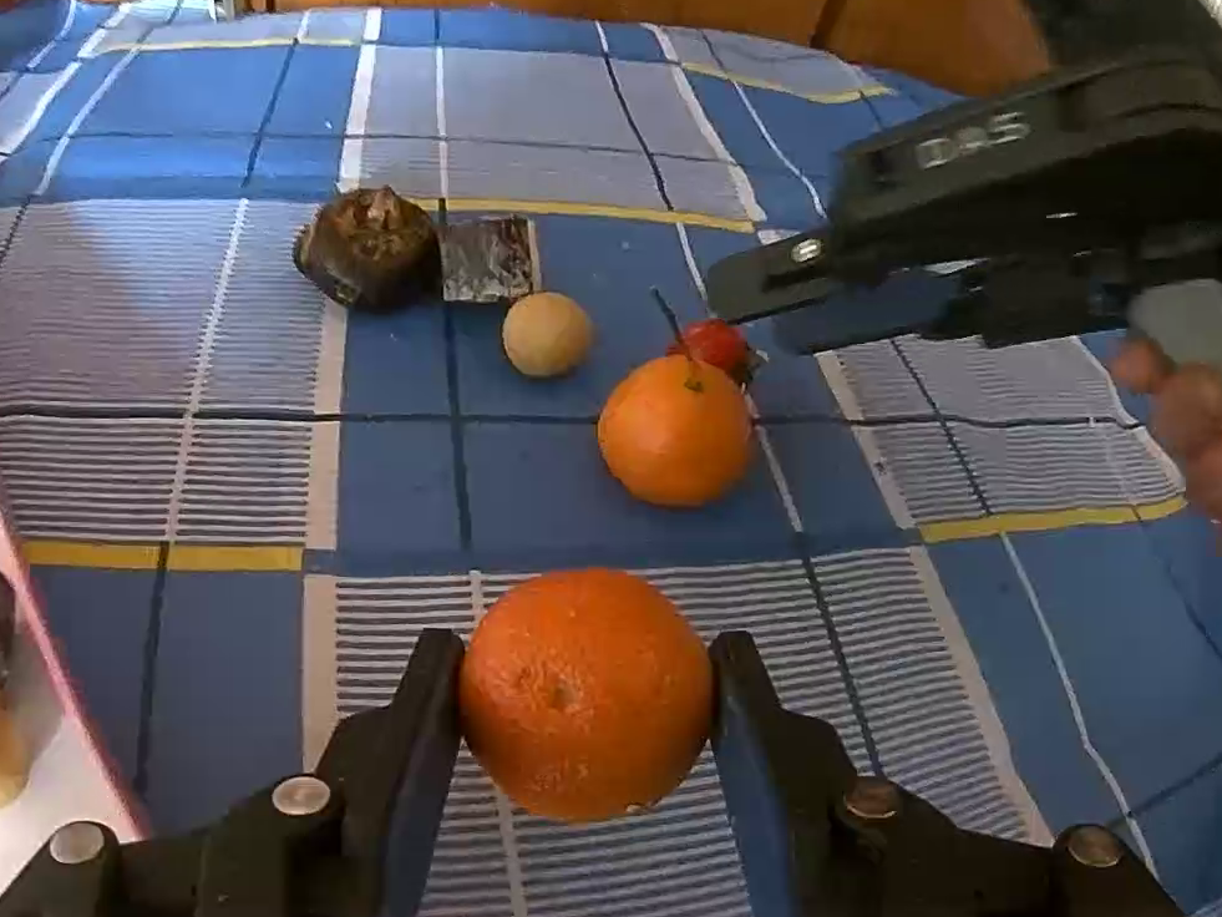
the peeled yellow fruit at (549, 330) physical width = 2.7 cm
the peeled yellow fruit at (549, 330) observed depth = 22.5 cm
